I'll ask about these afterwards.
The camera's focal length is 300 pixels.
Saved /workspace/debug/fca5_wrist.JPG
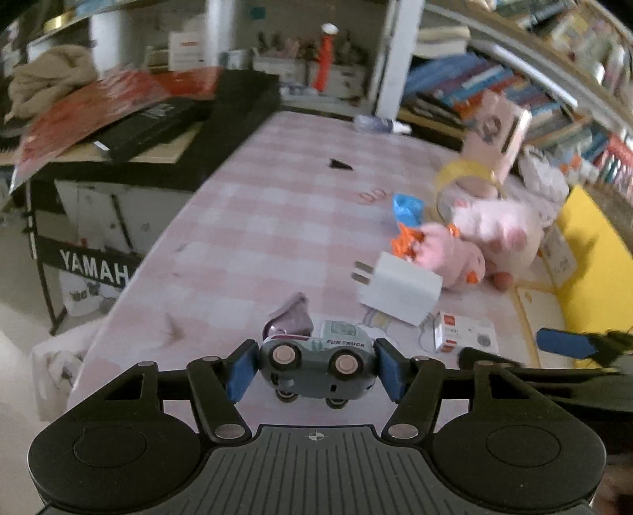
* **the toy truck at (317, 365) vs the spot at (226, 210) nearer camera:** the toy truck at (317, 365)
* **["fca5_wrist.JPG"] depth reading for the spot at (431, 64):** 19.3 inches
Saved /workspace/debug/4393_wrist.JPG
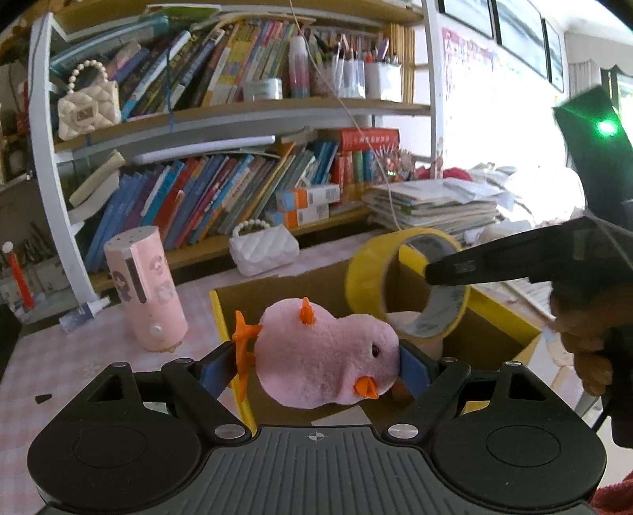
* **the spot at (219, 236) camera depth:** 25.5 inches
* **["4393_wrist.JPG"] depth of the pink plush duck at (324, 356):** 4.6 inches
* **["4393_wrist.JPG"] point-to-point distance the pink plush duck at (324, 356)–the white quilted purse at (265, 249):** 17.9 inches
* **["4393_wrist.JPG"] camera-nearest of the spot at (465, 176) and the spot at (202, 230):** the spot at (202, 230)
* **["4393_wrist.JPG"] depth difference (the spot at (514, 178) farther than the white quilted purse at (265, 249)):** 26.4 inches
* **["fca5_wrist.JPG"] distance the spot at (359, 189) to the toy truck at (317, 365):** 10.9 inches
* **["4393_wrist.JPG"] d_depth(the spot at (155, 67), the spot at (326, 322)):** 11.0 inches
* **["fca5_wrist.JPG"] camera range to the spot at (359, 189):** 14.0 inches
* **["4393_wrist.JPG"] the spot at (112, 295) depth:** 19.7 inches
